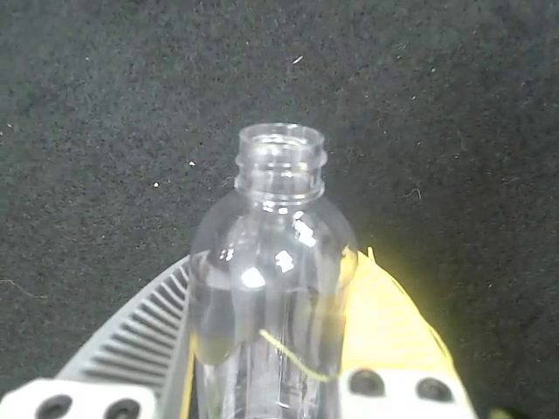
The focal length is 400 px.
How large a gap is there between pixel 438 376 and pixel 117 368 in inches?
2.70

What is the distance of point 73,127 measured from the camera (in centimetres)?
14.0

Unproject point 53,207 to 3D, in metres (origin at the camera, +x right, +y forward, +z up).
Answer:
(-0.080, 0.147, -0.001)

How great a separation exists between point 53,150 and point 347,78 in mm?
106

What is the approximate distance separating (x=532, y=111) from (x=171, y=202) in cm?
12.8

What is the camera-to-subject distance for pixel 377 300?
108mm

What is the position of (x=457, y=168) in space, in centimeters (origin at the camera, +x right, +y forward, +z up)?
(6.5, 13.9, 1.3)

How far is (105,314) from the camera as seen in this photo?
158mm

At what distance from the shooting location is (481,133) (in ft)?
0.445

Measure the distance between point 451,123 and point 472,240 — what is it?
0.043m

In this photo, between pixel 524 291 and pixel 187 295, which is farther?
pixel 524 291

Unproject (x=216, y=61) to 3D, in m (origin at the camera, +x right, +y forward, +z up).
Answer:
(-0.018, 0.133, 0.048)

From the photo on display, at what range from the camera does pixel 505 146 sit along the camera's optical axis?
0.136 meters

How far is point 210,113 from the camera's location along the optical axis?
137 millimetres

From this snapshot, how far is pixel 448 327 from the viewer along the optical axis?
15.4 centimetres

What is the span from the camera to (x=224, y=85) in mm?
135

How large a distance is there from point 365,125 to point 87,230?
0.108 metres

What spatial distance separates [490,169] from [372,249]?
0.049 meters

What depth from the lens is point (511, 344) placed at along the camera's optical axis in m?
0.154

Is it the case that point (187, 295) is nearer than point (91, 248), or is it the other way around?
point (187, 295)
